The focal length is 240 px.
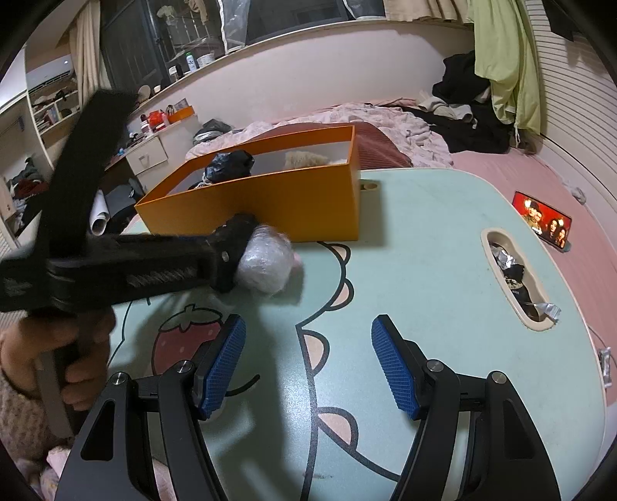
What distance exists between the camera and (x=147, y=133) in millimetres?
1024

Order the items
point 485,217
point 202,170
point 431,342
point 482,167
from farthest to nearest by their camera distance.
point 482,167 > point 202,170 > point 485,217 > point 431,342

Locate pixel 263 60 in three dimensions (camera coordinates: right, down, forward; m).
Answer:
(-0.252, -1.125, 0.979)

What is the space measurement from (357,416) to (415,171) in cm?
26.0

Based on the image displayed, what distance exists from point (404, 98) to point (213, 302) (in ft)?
4.54

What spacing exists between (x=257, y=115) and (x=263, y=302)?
143.8 cm

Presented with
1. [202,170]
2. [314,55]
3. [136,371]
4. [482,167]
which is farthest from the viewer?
[314,55]

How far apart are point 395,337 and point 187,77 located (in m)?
1.75

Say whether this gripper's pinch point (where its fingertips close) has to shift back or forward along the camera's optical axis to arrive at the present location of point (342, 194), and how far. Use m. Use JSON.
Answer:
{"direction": "forward", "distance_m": 0.030}

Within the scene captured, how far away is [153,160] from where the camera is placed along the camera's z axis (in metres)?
1.12

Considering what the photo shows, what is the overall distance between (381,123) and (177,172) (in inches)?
31.44

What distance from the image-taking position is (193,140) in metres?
1.24

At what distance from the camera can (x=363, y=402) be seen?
0.10m

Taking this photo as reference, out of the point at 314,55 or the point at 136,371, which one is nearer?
the point at 136,371

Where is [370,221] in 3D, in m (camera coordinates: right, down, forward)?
(0.054, -0.033, 0.199)

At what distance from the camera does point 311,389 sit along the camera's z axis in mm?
108

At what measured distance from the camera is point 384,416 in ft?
0.29

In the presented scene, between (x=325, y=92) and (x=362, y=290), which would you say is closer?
(x=362, y=290)

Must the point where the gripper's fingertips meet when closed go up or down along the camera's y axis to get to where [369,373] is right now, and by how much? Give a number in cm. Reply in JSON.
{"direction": "down", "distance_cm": 2.1}

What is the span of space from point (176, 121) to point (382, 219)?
60.28 inches

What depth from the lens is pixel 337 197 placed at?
16.2 centimetres

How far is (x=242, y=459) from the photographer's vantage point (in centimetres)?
8.3

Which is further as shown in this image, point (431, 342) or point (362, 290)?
point (362, 290)

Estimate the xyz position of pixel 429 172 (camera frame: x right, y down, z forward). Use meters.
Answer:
(0.144, -0.102, 0.242)

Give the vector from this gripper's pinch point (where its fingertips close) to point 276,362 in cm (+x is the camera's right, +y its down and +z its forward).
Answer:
(-1.9, 2.1, -0.6)

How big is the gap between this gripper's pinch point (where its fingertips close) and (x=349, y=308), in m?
0.03

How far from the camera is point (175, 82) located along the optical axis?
1.07 m
